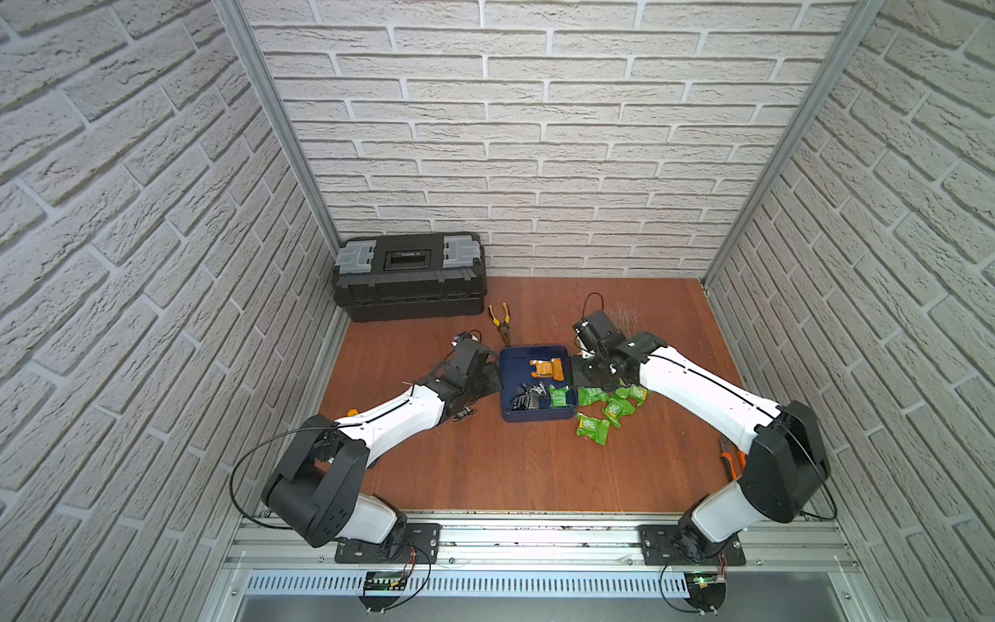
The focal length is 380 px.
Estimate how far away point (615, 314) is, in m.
1.138
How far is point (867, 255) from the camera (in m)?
0.706
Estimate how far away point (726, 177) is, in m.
0.997
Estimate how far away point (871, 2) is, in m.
0.693
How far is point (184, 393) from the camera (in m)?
0.629
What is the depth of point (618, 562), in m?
0.742
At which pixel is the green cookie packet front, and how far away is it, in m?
(615, 408), 0.927 m
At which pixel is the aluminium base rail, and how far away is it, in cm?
(484, 570), 73.3 cm
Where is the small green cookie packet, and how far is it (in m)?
(559, 396), 0.942 m
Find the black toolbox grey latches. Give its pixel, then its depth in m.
(418, 274), 0.999 m
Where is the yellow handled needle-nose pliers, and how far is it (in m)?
(504, 326), 1.103 m
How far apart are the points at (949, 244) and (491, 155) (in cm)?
86.6
